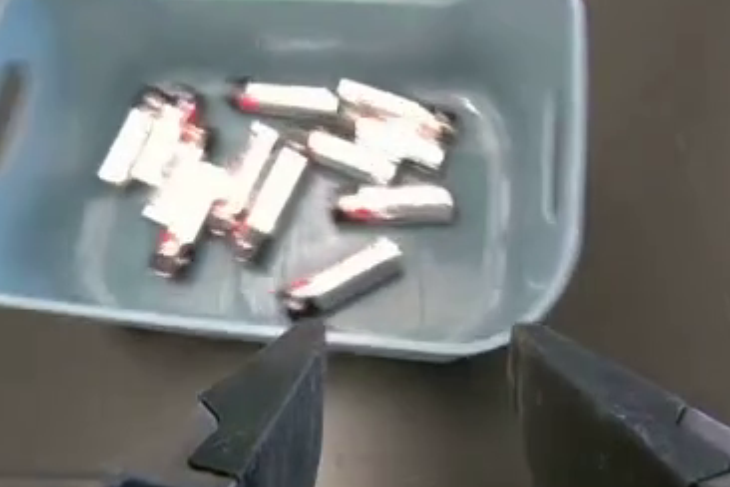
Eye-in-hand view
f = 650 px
Looking at the image, how far left or right of the fingertips is the blue bin at (28, 238)? Report lengths in m.
=> 0.145 m left
Must the jaws be moved left so they line up with the silvery battery at (312, 296)? Write 1 for yes and 0 for no.
=> 1
Where's the silver battery at (264, 136) relative to you, gripper frame, all three ways? Report lengths in m.
=> 0.053 m left, then 0.003 m up, then 0.188 m forward
Should you shift left or right to be lined up with the copper-tipped battery at (256, 230)?
=> Left
Tell me the along-axis distance from the gripper's tips to the copper-tipped battery at (256, 230). Report lengths in m.
=> 0.158 m
